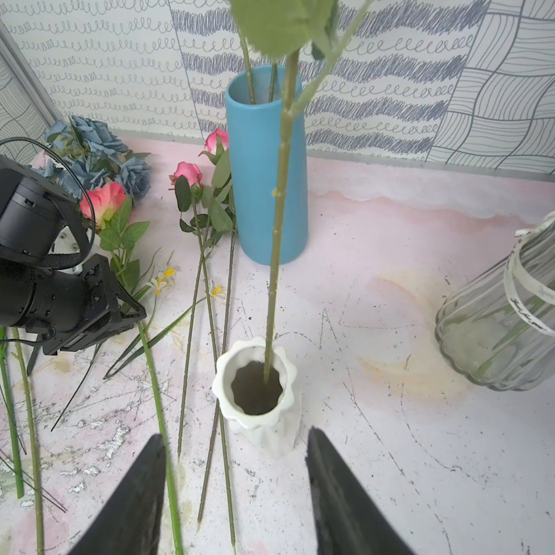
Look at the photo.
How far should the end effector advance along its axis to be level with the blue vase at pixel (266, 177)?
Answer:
26.2 centimeters
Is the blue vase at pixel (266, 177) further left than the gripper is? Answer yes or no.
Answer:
No
